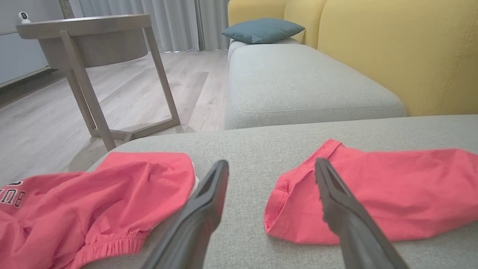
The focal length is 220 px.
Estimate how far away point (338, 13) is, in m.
1.188
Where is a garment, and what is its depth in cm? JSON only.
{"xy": [431, 190], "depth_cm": 22.8}
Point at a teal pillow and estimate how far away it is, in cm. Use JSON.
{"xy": [263, 30], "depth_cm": 156.5}
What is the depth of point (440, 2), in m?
0.588
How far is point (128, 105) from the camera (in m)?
1.549
